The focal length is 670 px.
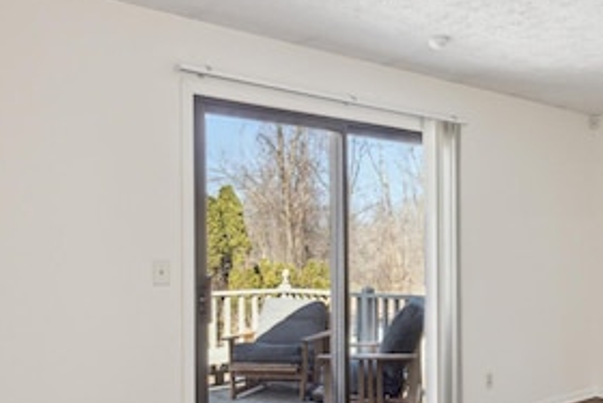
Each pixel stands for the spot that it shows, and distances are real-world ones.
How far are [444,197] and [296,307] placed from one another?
4.07ft

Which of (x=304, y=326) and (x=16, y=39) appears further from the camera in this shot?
(x=304, y=326)

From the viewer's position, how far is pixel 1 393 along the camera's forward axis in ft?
10.00

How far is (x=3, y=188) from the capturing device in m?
3.14

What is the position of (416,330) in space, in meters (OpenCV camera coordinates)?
(0.81, 0.90, 4.56)

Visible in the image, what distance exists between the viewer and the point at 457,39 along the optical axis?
12.1 ft

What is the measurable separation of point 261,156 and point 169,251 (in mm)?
800

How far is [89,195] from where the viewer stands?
332cm

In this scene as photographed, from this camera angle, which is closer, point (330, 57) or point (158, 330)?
point (158, 330)

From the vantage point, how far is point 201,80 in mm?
3657

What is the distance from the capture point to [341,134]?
421 cm

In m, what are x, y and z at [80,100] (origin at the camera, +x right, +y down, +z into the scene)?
(-0.94, -0.43, 3.34)

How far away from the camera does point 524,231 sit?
4.94 metres

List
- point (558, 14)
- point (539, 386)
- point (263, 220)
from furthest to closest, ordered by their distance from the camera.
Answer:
point (539, 386)
point (263, 220)
point (558, 14)

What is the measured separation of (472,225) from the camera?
4.63 meters

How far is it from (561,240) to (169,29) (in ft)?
11.0

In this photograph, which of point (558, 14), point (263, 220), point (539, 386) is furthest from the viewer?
point (539, 386)

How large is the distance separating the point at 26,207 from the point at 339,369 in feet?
6.22

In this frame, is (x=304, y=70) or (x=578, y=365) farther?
(x=578, y=365)

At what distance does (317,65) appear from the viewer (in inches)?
160

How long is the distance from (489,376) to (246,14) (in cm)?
291

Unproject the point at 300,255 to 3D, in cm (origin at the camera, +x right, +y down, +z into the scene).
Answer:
(1, 33, 409)

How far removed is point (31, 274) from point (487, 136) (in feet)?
10.1
